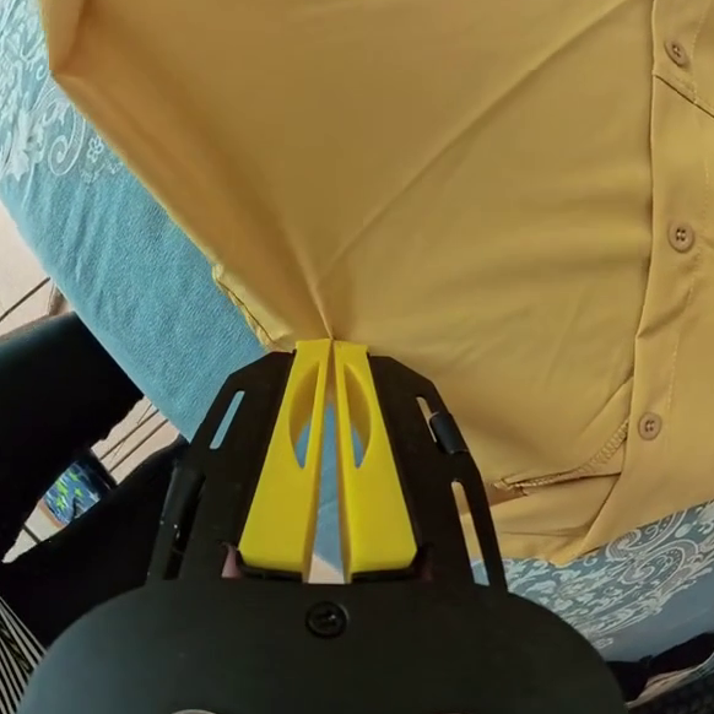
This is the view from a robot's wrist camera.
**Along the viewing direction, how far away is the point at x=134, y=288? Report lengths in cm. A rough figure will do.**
I'd estimate 21 cm.

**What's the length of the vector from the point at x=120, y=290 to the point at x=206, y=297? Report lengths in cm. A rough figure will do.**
Just about 8 cm.

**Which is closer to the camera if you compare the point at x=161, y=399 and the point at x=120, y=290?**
It looks like the point at x=120, y=290 is nearer.

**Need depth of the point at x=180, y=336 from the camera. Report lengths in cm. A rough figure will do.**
The point at x=180, y=336 sits about 22 cm away.

